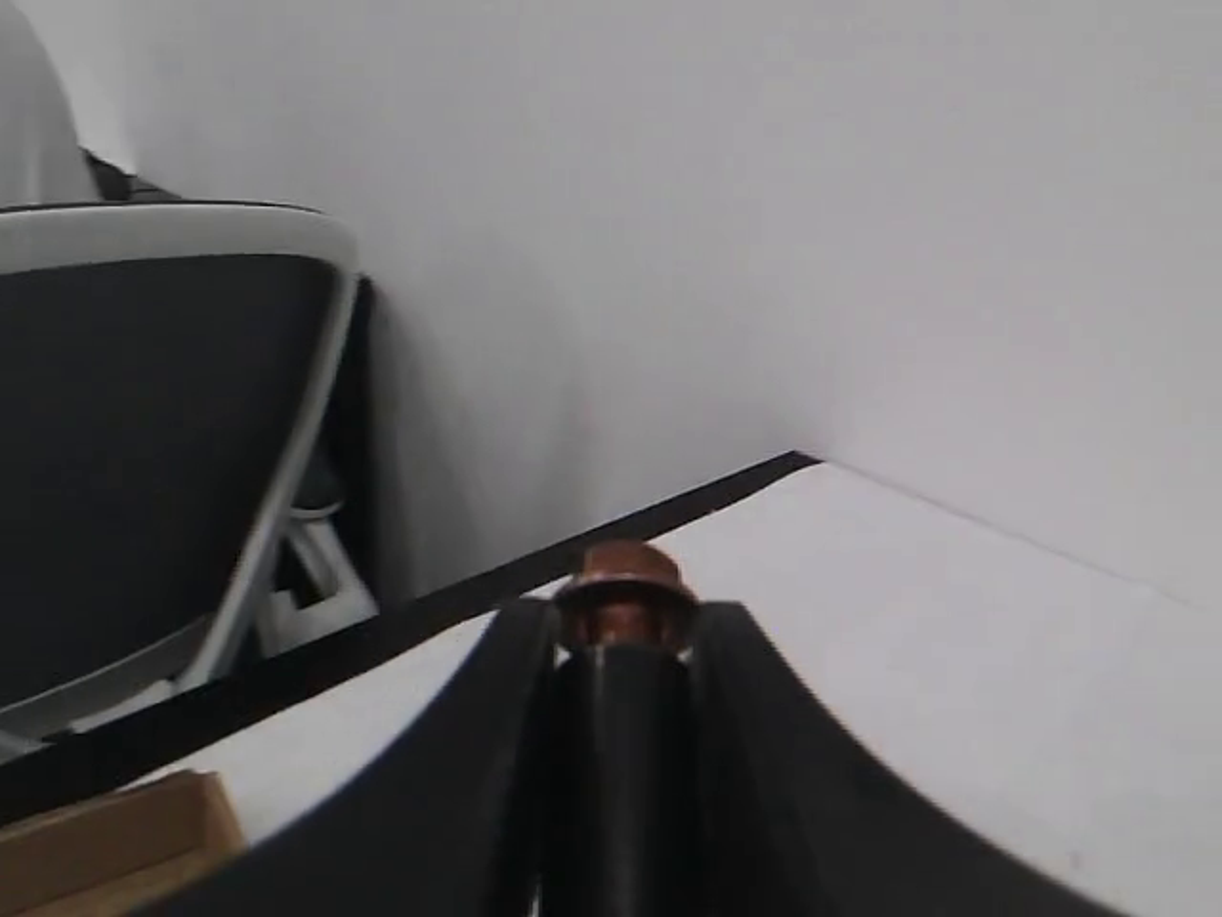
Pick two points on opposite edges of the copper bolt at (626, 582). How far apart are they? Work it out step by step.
Actual span ≈ 1.2 cm
Opposite edges: (624, 640), (629, 540)
Apparent span = √((629 - 624)² + (640 - 540)²) = 100 px
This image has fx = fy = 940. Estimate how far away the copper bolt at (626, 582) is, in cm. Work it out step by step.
Depth = focal length × actual span / apparent span = 940 × 1.2 / 100 = 11.3 cm
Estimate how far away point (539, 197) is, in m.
0.954
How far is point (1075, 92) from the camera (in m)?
0.580
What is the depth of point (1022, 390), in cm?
67.7
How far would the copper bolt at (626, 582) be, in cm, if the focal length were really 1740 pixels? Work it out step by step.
Depth = focal length × actual span / apparent span = 1740 × 1.2 / 100 = 20.9 cm
